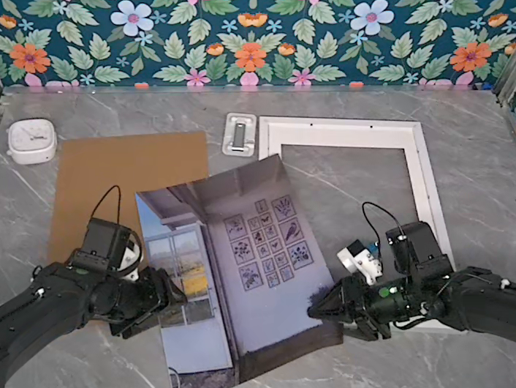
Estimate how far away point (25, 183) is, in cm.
106.5
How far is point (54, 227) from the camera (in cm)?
100.3
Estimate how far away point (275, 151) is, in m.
1.08
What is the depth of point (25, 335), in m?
0.53
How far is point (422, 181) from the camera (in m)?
1.05
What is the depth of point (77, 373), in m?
0.85
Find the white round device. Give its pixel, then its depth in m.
(31, 142), 1.087 m
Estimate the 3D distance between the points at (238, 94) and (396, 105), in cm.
35.7
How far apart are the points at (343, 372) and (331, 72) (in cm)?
65.1
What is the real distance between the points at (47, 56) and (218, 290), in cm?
64.4
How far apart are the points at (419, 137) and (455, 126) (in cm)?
11.1
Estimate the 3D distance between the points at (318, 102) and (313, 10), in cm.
21.1
